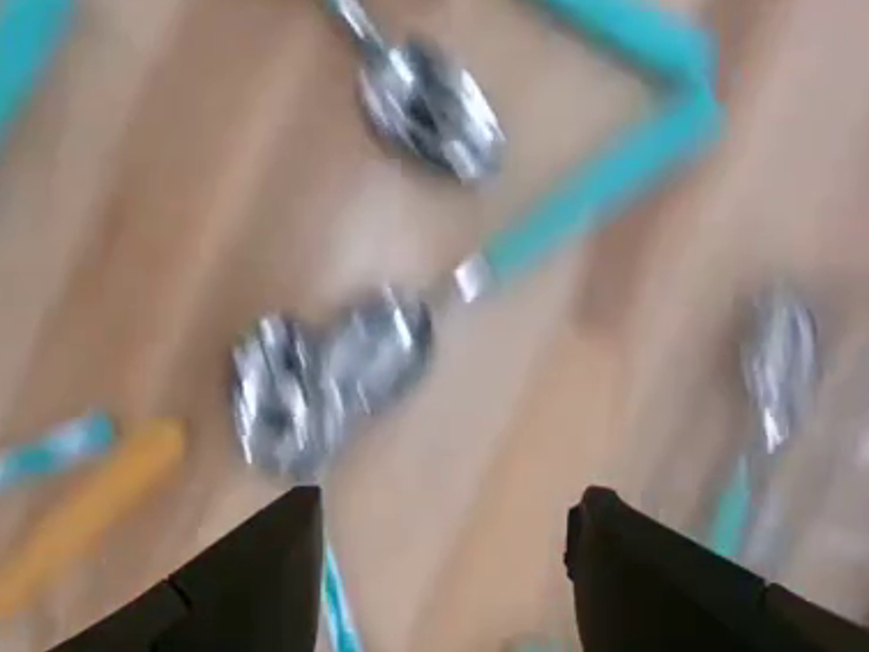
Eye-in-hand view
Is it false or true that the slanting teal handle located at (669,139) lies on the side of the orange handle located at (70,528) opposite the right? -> false
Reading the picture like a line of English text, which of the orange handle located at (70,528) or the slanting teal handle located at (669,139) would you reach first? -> the orange handle
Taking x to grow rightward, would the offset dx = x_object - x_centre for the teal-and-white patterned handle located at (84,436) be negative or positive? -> negative
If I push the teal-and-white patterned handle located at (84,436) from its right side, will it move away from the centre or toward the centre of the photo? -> away from the centre
